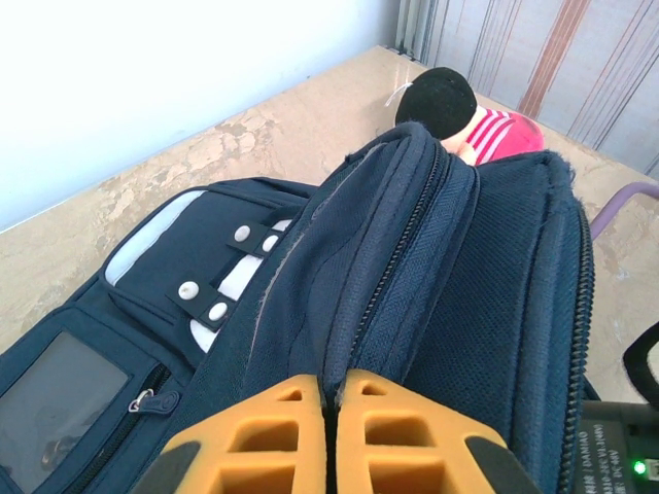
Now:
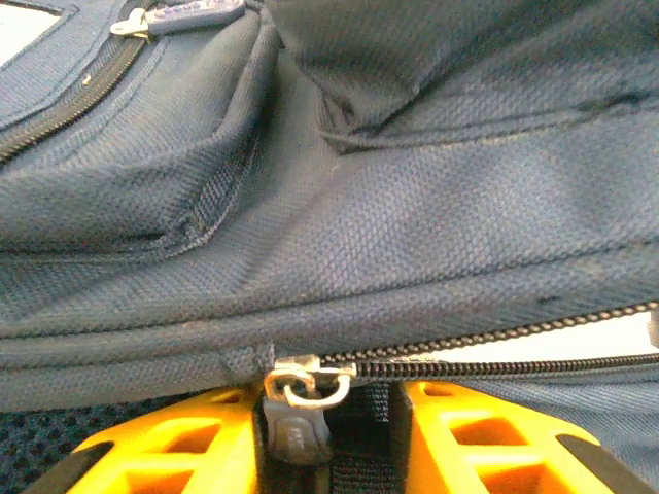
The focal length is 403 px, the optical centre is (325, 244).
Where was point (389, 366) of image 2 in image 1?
moved
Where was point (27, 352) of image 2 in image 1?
out of view
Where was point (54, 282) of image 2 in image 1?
out of view
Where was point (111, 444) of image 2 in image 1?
on the gripper
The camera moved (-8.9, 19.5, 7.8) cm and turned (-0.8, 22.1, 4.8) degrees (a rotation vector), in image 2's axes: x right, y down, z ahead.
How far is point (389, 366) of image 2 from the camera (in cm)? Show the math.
In image 1: it moved, so can't triangulate
Depth by eye ≈ 7.2 cm
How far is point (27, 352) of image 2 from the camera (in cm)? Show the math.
In image 1: out of view, so can't triangulate
Depth by eye ≈ 6.7 cm
